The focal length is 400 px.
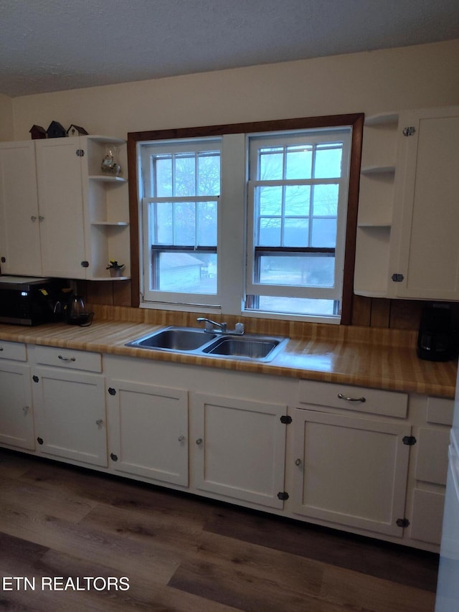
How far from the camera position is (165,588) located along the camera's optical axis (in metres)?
1.70

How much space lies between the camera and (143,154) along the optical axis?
2.73 metres

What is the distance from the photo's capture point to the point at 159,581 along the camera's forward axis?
1.73 m

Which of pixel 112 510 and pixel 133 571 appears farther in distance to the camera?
pixel 112 510

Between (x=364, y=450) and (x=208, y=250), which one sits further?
(x=208, y=250)

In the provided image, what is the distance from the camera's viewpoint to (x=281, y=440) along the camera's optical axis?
78.5 inches

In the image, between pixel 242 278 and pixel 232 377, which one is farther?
pixel 242 278

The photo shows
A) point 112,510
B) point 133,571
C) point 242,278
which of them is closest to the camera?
point 133,571

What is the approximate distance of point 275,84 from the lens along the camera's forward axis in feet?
7.70

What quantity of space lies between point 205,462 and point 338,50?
233 centimetres

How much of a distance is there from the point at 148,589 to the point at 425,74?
110 inches

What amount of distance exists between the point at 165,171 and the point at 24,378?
1645 mm

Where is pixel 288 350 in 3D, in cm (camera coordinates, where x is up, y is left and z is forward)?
(-24, -33, 220)

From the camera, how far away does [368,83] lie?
7.14 feet

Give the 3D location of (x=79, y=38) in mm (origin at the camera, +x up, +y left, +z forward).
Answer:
(1382, 776, 2068)

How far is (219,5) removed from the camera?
1.75 m

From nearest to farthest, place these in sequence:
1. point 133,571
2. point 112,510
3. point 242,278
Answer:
point 133,571
point 112,510
point 242,278

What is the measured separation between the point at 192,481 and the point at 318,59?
246 centimetres

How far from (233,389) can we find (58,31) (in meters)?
2.01

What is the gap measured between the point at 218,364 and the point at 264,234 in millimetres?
951

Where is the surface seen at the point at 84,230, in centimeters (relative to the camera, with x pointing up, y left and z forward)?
(50, 97, 268)

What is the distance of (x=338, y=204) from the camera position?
2328 millimetres

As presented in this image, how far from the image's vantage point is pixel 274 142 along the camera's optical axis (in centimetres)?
243
